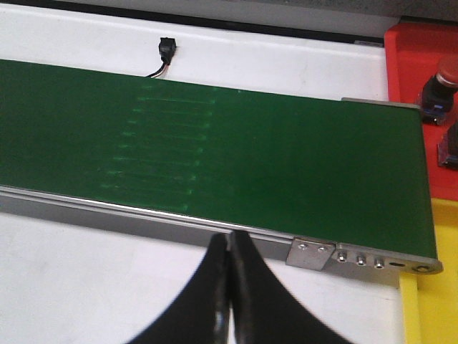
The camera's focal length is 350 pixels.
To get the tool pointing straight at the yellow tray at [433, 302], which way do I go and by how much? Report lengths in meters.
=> 0.182 m right, 0.155 m down
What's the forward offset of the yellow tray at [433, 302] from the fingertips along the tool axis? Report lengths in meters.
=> 0.151 m
